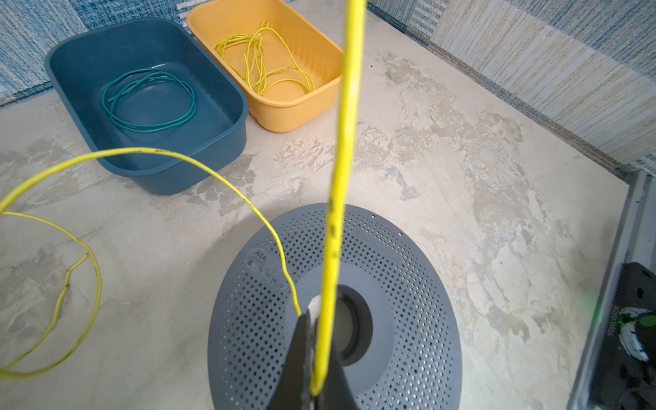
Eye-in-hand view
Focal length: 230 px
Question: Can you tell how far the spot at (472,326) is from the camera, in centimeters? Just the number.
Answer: 25.8

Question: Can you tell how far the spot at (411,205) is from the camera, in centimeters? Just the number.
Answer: 32.0

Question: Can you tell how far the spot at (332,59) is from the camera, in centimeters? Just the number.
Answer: 36.4

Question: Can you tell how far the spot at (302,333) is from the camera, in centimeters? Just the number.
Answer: 8.0

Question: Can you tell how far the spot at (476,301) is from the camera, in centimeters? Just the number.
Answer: 27.1

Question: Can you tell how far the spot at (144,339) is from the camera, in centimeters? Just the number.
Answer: 22.0

